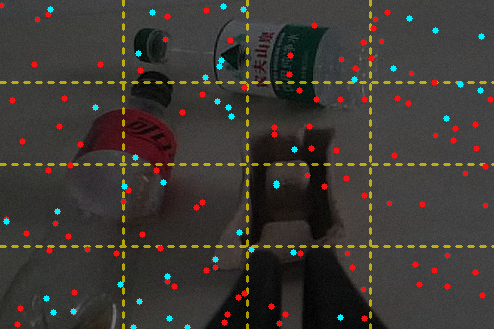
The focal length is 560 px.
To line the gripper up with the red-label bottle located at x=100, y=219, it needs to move twelve centimetres to the left.
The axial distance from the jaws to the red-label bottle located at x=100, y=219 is twenty-one centimetres.
